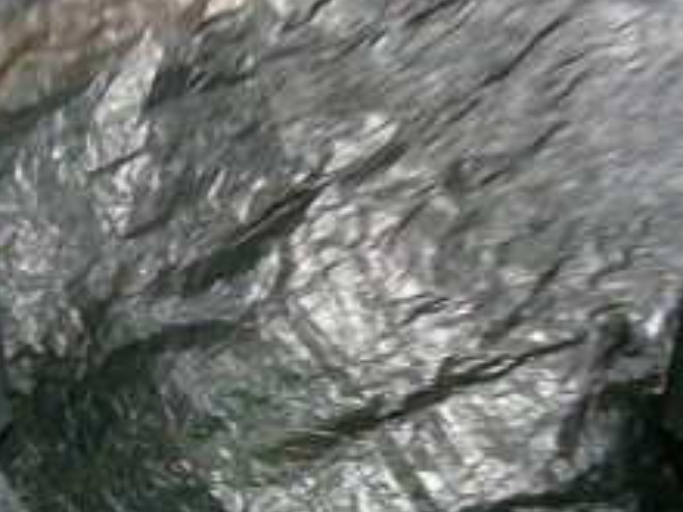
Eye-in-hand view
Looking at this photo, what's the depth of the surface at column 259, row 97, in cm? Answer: 12.9 centimeters
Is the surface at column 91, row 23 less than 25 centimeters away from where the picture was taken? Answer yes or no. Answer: yes
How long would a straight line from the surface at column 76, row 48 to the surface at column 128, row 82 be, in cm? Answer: 1.4 centimeters
